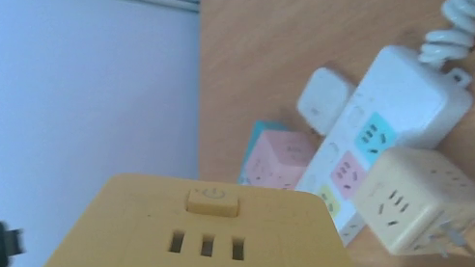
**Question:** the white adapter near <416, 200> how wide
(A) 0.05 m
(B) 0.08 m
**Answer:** (B) 0.08 m

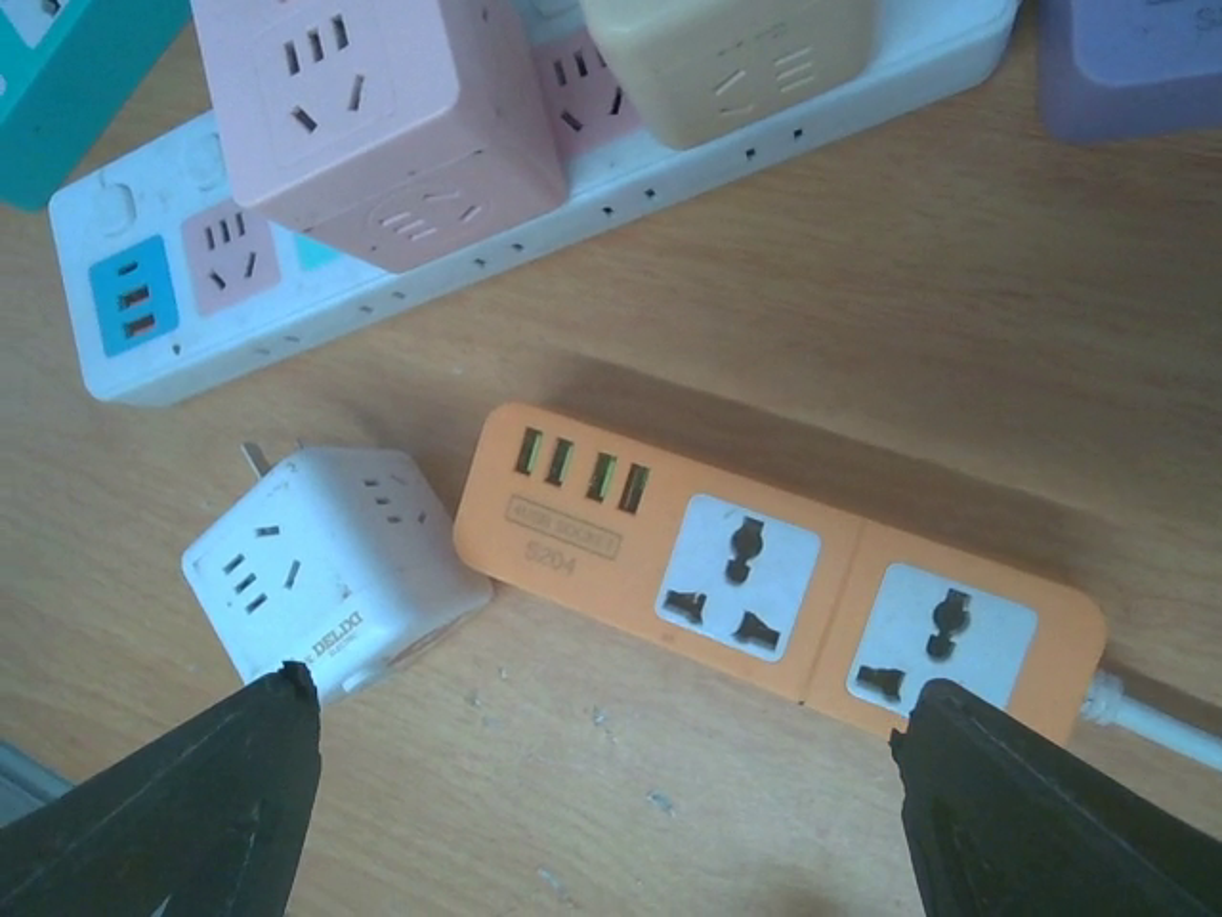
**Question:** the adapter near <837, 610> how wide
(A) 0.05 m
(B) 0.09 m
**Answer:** (A) 0.05 m

